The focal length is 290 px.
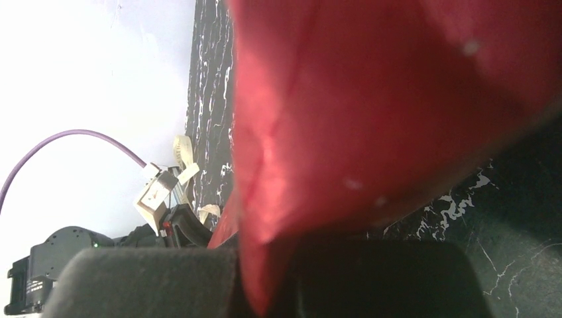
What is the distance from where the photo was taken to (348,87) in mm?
71

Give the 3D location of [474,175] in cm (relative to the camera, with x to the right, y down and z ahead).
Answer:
(10.8, 0.7, 16.0)

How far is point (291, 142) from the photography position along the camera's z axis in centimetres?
7.0

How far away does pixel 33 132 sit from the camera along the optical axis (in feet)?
2.074

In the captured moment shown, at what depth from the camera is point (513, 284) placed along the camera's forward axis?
0.148 metres

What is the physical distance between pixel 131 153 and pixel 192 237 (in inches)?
19.38

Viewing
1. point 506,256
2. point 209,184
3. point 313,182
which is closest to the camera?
point 313,182

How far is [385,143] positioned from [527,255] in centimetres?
13.1

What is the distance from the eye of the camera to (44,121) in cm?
63.0

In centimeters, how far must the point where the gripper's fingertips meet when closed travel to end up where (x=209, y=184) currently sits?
43.1

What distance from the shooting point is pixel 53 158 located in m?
0.681

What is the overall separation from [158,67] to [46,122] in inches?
10.69

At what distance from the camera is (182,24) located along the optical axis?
2.143 feet

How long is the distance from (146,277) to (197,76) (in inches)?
23.17

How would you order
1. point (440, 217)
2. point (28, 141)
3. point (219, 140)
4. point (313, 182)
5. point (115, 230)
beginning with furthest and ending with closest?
point (115, 230) → point (28, 141) → point (219, 140) → point (440, 217) → point (313, 182)

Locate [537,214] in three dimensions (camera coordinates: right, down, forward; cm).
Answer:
(12.3, 2.6, 13.7)

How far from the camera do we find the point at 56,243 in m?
0.313

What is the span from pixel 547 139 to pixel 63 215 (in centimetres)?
97.2

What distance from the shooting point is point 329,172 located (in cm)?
6.9

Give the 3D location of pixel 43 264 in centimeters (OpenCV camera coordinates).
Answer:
(-25.4, 10.9, 30.3)

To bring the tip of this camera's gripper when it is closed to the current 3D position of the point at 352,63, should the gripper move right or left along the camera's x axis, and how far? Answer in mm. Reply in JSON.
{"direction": "right", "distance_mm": 26}

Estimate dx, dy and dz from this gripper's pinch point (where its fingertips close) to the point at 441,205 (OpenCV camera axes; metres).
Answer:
(0.107, 0.009, 0.028)

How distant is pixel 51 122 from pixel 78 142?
6.8 centimetres

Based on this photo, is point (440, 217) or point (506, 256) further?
point (440, 217)

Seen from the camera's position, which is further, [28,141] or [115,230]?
[115,230]

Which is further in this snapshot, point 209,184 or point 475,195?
point 209,184

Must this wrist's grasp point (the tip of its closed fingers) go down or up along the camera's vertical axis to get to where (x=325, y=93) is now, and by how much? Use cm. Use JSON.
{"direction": "up", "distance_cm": 3.4}
